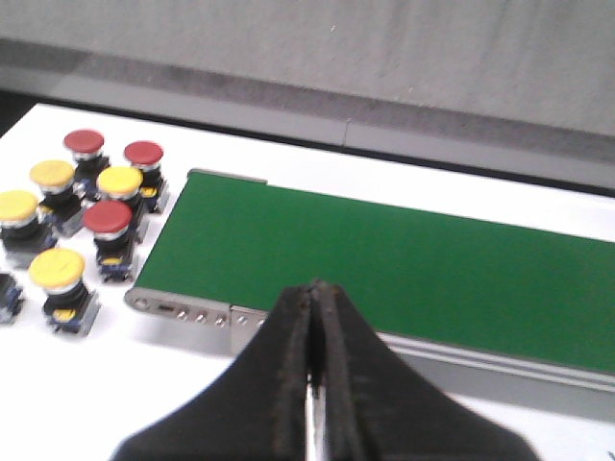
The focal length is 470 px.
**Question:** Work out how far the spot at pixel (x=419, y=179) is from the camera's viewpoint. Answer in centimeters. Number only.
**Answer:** 60.2

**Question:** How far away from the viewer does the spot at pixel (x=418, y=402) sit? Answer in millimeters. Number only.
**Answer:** 68

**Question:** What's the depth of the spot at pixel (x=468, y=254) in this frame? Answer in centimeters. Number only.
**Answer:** 42.2

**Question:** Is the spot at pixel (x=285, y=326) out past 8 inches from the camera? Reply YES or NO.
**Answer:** NO

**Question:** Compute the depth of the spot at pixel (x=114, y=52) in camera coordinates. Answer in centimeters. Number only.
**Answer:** 56.8

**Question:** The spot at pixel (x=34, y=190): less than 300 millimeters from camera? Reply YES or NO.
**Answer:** NO

